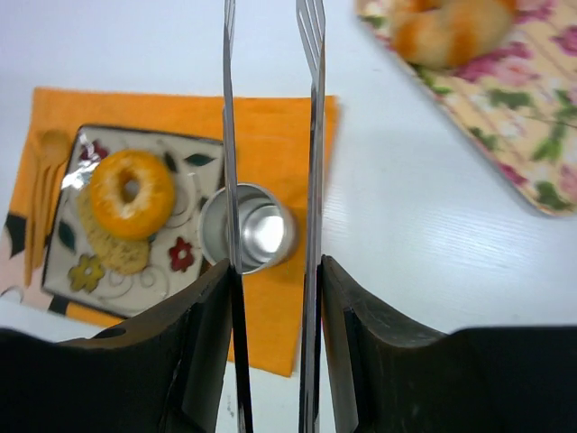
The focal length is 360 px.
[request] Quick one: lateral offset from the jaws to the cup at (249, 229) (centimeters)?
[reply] Left 4cm.
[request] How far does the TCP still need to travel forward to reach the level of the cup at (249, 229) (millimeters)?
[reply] Roughly 145mm.
